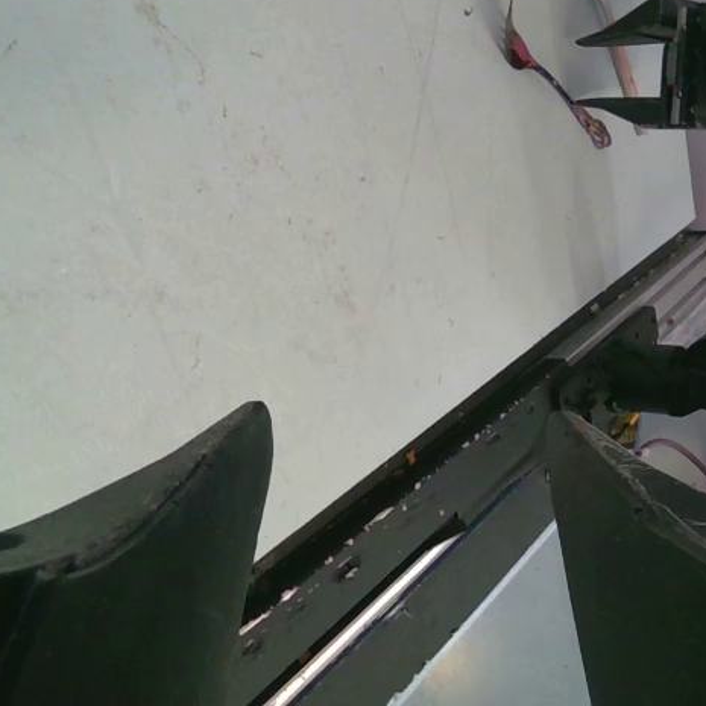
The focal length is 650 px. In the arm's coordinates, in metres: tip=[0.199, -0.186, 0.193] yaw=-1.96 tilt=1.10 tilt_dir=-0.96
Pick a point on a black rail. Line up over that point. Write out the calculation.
Black rail: pixel (480, 448)
Spot straight below the gripper: (92, 377)
Error right in the picture ≈ 0.271 m
Error up in the picture ≈ -0.070 m
Picture right, in the arm's axes = (cos(yaw), sin(yaw)) = (cos(-1.96), sin(-1.96)) = (-0.379, -0.925)
Picture up, in the arm's axes = (-sin(yaw), cos(yaw)) = (0.925, -0.379)
Move = error right · picture right + error up · picture up = 0.271 · (-0.379, -0.925) + (-0.070) · (0.925, -0.379) = (-0.167, -0.224) m
New position = tip + move = (0.199, -0.186) + (-0.167, -0.224) = (0.032, -0.410) m
Length of the move = √((-0.167)² + (-0.224)²) = 0.279 m
Already lined up (within 0.02 m)? 0.279 ≥ 0.02, so no
